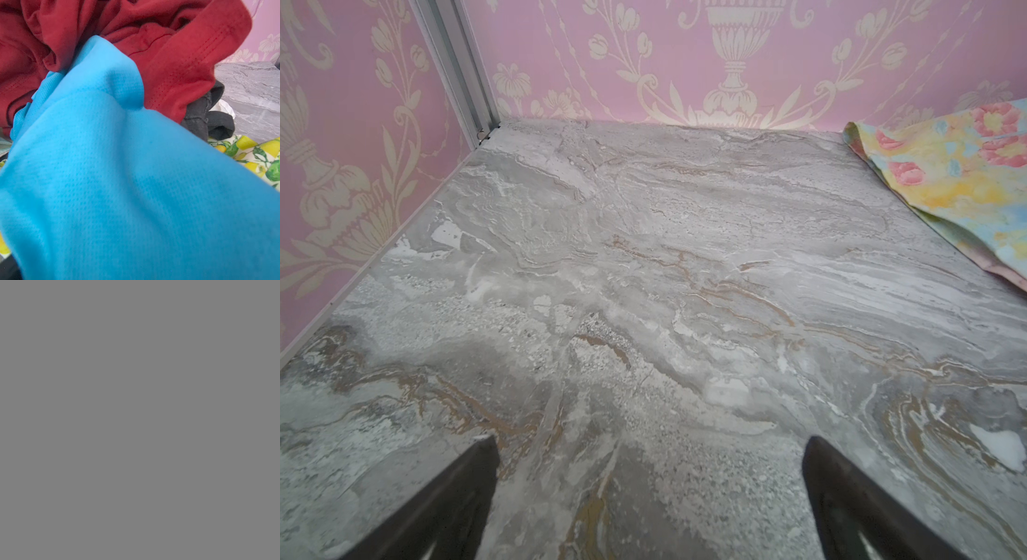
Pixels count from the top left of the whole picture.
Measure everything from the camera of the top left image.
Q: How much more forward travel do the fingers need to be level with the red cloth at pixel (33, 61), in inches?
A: The approach-axis offset between the TCP and the red cloth at pixel (33, 61) is 5.4 in.
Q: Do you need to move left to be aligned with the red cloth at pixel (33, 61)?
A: yes
